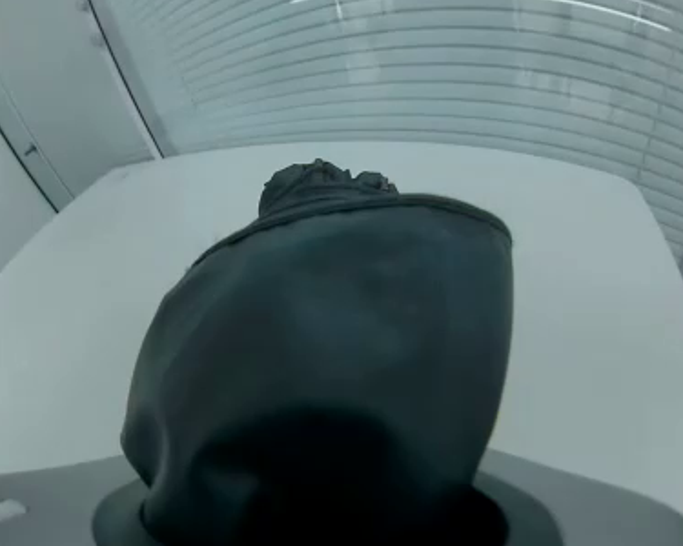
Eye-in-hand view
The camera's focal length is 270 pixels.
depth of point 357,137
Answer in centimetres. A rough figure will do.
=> 40 centimetres
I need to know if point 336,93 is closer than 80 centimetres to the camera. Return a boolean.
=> True
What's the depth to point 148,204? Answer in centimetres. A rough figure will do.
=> 40 centimetres
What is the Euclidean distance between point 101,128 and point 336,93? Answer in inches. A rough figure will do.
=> 28 inches
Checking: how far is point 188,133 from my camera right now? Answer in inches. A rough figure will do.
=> 20 inches
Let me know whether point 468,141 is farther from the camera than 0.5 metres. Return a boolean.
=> False
